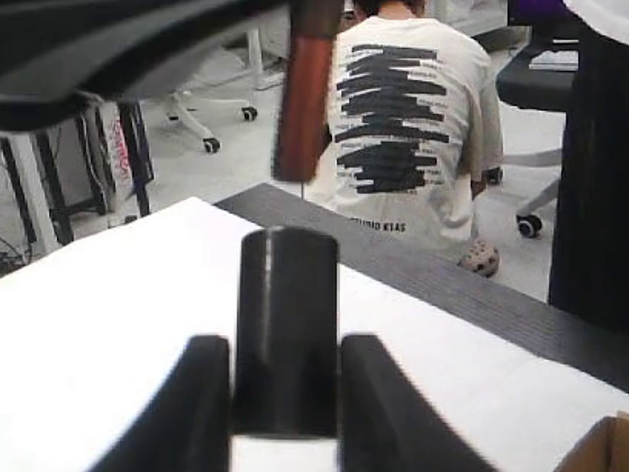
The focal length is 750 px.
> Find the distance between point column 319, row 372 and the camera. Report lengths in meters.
The estimated depth of point column 319, row 372 from the camera is 0.115 meters.
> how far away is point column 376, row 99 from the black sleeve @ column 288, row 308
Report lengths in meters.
distance from the black sleeve @ column 288, row 308 to point column 376, row 99 is roughly 1.482 meters
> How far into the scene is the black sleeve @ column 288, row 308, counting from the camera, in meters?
Along the camera's viewing axis, the black sleeve @ column 288, row 308 is 0.117 meters out.
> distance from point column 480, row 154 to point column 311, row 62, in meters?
Between point column 480, row 154 and point column 311, row 62, the distance is 1.660 meters.
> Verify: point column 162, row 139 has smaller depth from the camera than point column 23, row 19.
no
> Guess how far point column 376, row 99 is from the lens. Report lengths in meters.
Relative to the camera, point column 376, row 99 sits at a depth of 1.563 meters.
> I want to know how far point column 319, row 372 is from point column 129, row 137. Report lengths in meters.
Point column 319, row 372 and point column 129, row 137 are 2.224 meters apart.
